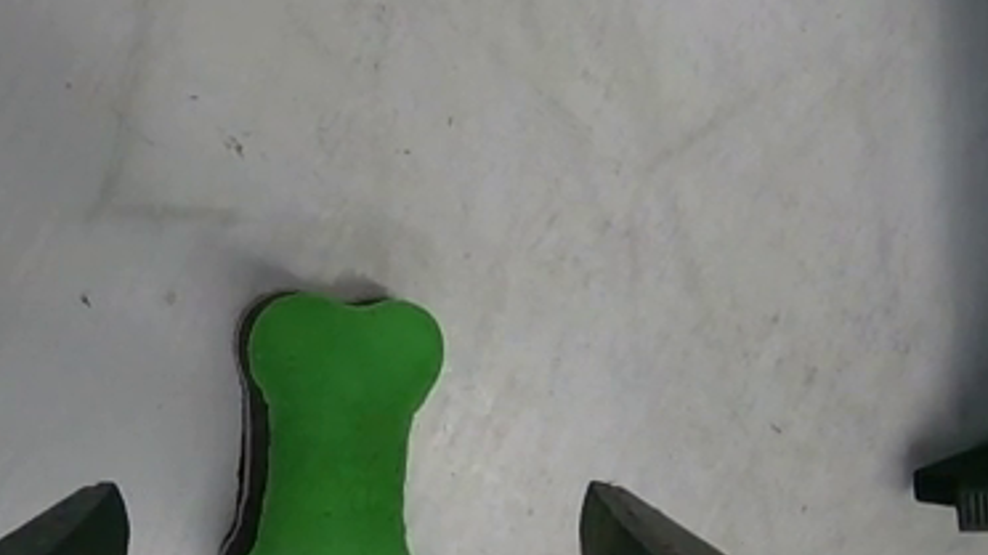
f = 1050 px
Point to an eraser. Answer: (333, 474)
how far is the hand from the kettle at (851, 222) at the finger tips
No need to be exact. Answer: This image doesn't seem to have a kettle in it.
